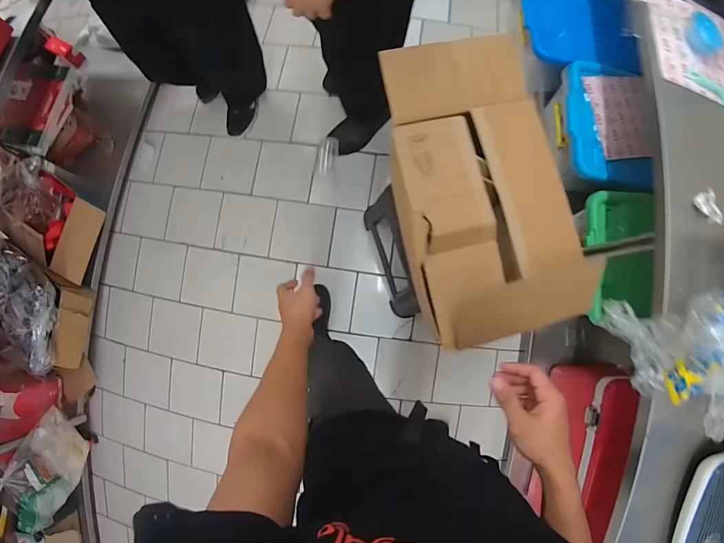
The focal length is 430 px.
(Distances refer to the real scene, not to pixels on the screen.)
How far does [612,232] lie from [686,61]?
49.4cm

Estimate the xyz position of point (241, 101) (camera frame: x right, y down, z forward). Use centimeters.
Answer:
(-41.6, -56.8, 132.0)

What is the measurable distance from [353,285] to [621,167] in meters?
0.899

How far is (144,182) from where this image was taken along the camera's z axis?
1.454 meters

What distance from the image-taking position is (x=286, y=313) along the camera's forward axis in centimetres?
64.6

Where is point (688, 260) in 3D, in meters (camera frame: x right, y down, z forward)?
(0.527, -0.005, 0.538)

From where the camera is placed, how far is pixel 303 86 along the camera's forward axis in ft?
4.713

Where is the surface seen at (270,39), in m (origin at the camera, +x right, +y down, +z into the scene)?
(-0.368, -0.893, 1.445)

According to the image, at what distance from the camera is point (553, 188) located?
2.194 ft

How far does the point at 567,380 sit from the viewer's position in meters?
1.084

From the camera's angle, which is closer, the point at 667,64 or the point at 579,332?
the point at 667,64

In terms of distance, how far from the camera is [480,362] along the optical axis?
134.7cm

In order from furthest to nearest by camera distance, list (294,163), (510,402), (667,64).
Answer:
(294,163), (667,64), (510,402)

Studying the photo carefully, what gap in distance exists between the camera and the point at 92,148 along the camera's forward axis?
126.1cm

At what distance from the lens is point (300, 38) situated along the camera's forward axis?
1.440 m

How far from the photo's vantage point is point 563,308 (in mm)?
672

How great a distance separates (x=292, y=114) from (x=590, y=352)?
1285 mm

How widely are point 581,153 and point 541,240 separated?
0.469 m

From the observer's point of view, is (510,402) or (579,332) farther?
(579,332)

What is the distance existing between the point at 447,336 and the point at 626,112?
862 mm

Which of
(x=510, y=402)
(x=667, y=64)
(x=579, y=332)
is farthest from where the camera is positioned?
(x=579, y=332)

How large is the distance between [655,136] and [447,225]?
40.2 cm
